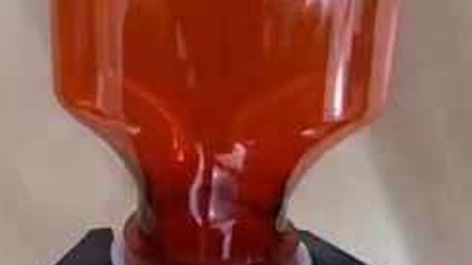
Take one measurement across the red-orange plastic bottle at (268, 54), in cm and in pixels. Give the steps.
Physical span: about 3.9 cm
Endpoints: (52, 54), (390, 54)
Span in the image = 390 - 52 = 338 px
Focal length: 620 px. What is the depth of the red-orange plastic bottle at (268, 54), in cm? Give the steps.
Distance = focal length * physical span / span in the image = 620 * 3.9 / 338 = 7.2 cm
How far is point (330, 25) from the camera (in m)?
0.066
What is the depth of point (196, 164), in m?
0.071
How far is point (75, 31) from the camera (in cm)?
6.9
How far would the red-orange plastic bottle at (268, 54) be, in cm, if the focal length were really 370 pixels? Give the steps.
Distance = focal length * physical span / span in the image = 370 * 3.9 / 338 = 4.3 cm
